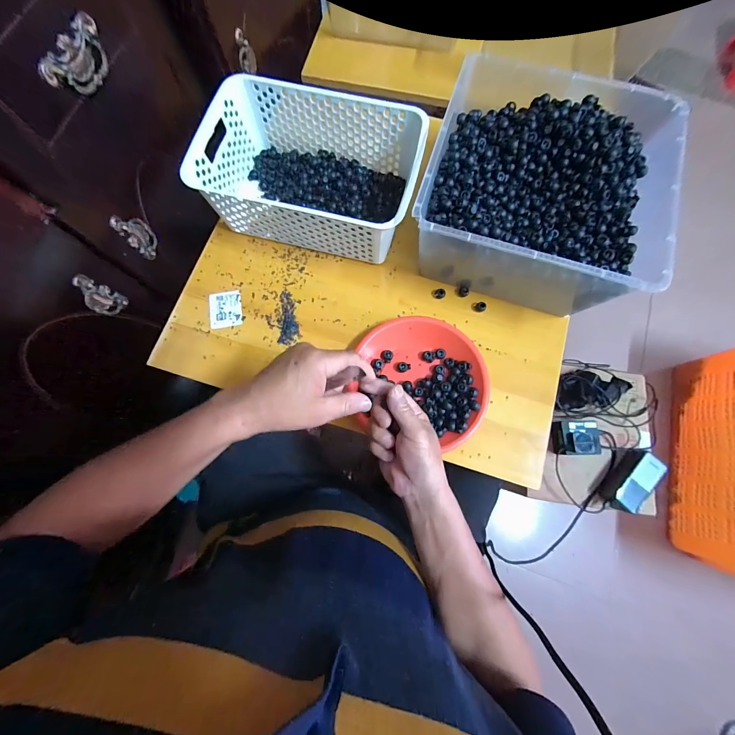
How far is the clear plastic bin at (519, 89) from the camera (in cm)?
45.9
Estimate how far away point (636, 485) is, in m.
0.64
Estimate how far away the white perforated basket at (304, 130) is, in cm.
48.6
